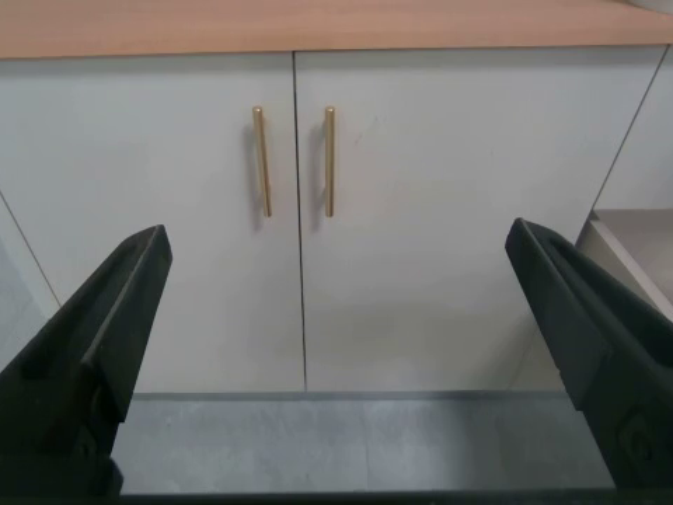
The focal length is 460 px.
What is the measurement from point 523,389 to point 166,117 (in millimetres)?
848

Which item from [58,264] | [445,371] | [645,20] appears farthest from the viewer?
[445,371]

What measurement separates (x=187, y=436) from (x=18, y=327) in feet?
1.387

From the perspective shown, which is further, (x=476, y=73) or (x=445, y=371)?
(x=445, y=371)

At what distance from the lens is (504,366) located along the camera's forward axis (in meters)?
0.897

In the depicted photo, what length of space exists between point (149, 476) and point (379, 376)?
500mm

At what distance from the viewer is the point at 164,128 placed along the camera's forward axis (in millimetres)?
539

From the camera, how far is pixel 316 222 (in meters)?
0.645

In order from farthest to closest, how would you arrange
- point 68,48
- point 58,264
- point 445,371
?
point 445,371 > point 58,264 > point 68,48

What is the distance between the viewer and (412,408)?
1.008 metres

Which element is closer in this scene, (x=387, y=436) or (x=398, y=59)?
(x=398, y=59)

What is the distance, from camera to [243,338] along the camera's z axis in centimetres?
80.4

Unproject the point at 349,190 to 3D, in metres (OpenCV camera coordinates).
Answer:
(0.017, -0.083, 0.614)

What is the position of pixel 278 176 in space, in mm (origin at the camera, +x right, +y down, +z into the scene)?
(-77, -100, 593)

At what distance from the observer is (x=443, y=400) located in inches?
40.43

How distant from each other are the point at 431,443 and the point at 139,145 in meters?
0.794

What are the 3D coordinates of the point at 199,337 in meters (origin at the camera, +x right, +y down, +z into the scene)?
(-0.244, 0.151, 0.793)

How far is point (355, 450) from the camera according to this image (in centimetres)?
92.9

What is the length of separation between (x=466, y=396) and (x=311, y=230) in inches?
24.05

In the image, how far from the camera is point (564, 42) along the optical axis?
0.505m

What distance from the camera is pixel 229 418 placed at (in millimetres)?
969

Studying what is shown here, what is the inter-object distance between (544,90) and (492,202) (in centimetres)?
15.8

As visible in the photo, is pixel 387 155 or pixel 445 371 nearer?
pixel 387 155
